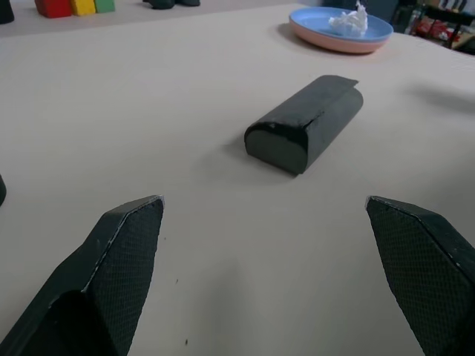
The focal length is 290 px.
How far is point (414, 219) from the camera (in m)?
0.075
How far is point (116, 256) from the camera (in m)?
0.065
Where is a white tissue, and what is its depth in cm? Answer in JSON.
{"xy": [352, 25], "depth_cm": 52.9}
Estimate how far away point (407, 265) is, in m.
0.076
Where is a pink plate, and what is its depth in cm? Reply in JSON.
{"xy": [325, 44], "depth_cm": 49.6}
